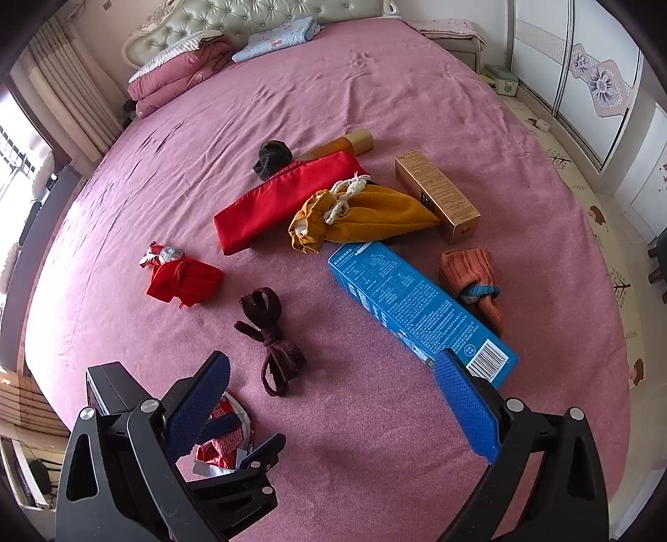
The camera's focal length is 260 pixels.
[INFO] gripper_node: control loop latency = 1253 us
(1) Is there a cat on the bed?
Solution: No, there isn't.
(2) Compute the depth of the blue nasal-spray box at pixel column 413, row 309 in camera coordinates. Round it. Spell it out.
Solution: seven inches
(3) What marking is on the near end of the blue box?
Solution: It has a black-and-white barcode.
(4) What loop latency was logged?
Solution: The logged control loop latency was 1253 us.
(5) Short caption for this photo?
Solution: Robot gripper over small items on a bed
